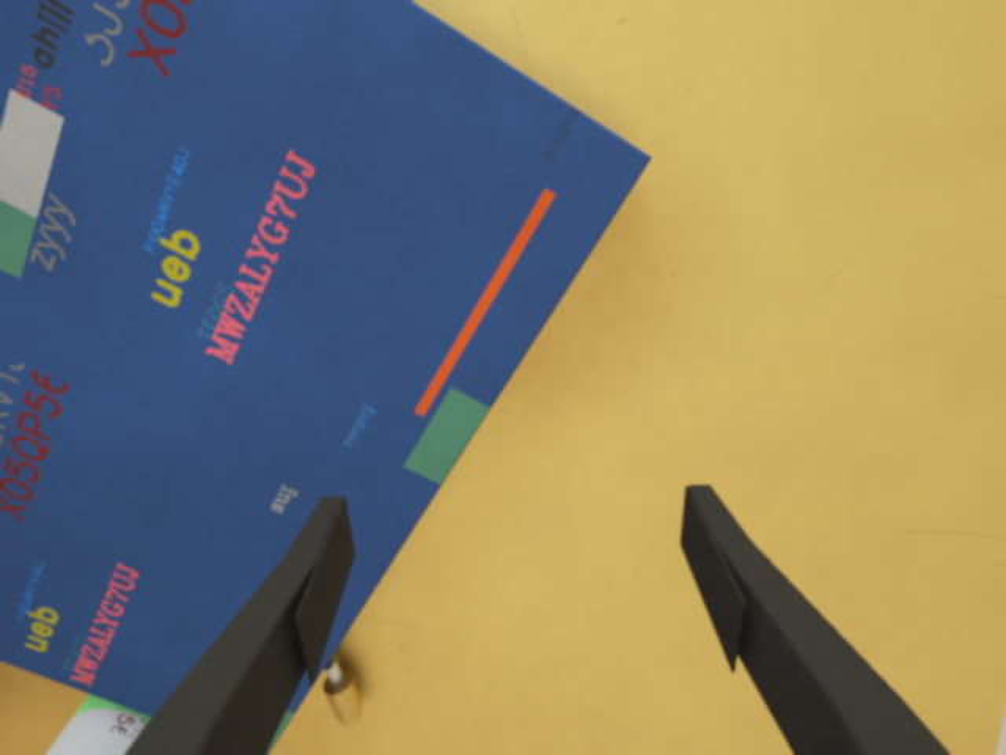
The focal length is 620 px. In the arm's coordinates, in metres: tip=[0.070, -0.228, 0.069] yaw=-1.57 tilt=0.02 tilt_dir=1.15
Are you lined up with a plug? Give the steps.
Plug: pixel (343, 694)
Where the gripper would land: (514, 390)
Error right in the image ≈ -0.072 m
Error up in the image ≈ -0.127 m
Image right, in the arm's axes = (cos(yaw), sin(yaw)) = (cos(-1.57), sin(-1.57)) = (0.001, -1.000)
Image up, in the arm's axes = (-sin(yaw), cos(yaw)) = (1.000, 0.001)
Move = error right * image right + error up * image up = -0.072 * (0.001, -1.000) + (-0.127) * (1.000, 0.001) = (-0.127, 0.072) m
Goal = tip + move = (0.070, -0.228) + (-0.127, 0.072) = (-0.057, -0.156) m
Distance to move = sqrt((-0.127)^2 + 0.072^2) = 0.146 m
Lined up (within 0.02 m)? 0.146 >= 0.02, so no
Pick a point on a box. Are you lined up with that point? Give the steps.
Box: pixel (253, 302)
Where the gripper would land: (514, 390)
Error right in the image ≈ -0.069 m
Error up in the image ≈ 0.040 m
Image right, in the arm's axes = (cos(yaw), sin(yaw)) = (cos(-1.57), sin(-1.57)) = (0.001, -1.000)
Image up, in the arm's axes = (-sin(yaw), cos(yaw)) = (1.000, 0.001)
Move = error right * image right + error up * image up = -0.069 * (0.001, -1.000) + 0.040 * (1.000, 0.001) = (0.040, 0.069) m
Goal = tip + move = (0.070, -0.228) + (0.040, 0.069) = (0.110, -0.159) m
Distance to move = sqrt(0.040^2 + 0.069^2) = 0.080 m
Lined up (within 0.02 m)? 0.080 >= 0.02, so no
